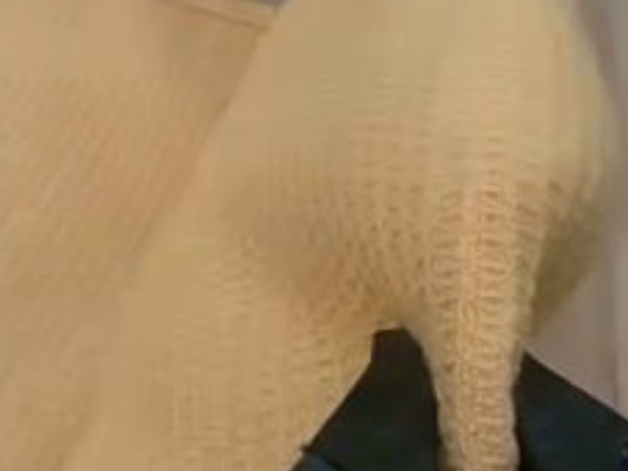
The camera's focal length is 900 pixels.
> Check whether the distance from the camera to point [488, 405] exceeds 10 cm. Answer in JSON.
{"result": false}
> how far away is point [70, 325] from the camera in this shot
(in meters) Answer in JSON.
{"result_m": 0.229}
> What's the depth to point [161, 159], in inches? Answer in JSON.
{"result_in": 10.8}
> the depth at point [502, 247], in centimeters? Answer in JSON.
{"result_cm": 9.9}
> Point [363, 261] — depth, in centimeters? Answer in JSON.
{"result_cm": 11.3}
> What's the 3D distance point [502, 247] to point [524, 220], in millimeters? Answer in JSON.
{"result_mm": 5}
